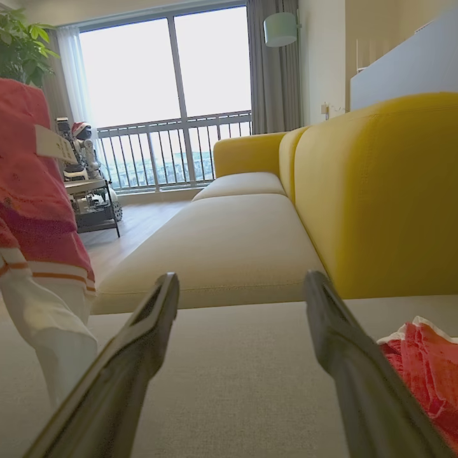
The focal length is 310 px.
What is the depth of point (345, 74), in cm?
171.2
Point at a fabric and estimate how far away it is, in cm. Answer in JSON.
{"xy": [234, 245], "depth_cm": 85.5}
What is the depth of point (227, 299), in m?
0.679
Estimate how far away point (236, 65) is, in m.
3.678
